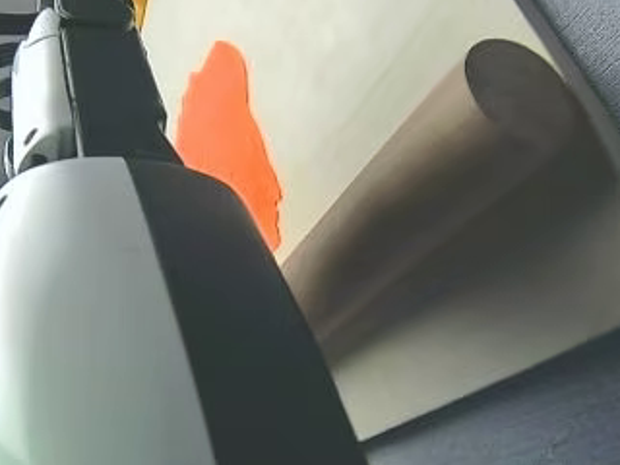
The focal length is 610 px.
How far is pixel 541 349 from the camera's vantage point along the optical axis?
0.147 m

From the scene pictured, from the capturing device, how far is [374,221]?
14.2 cm

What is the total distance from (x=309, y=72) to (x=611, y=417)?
0.131m

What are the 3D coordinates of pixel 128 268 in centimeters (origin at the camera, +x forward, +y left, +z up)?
(6.5, 2.0, -0.4)

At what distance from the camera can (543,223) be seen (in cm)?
14.1

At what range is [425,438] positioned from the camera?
19.5cm

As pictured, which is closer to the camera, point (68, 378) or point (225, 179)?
point (68, 378)

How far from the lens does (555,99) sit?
0.127 meters

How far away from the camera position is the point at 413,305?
0.180m

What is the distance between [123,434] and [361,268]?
0.331 feet

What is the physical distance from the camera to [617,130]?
0.425 feet

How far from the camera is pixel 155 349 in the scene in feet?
0.193

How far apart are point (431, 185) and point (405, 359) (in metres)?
0.075

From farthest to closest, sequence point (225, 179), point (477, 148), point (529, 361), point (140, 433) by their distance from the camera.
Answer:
point (225, 179), point (529, 361), point (477, 148), point (140, 433)

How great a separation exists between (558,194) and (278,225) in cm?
11.8

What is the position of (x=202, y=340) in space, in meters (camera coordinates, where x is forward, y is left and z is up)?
(0.061, 0.011, -0.011)

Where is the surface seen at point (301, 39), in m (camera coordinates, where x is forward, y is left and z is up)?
(0.204, 0.003, 0.063)

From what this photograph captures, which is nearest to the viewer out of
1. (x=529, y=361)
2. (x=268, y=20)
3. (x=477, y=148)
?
(x=477, y=148)

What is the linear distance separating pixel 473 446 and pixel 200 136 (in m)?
0.174

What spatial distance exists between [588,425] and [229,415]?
0.387 ft

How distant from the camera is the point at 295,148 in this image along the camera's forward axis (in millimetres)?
217

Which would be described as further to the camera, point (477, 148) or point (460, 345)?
point (460, 345)

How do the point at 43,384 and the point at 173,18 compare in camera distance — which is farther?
the point at 173,18
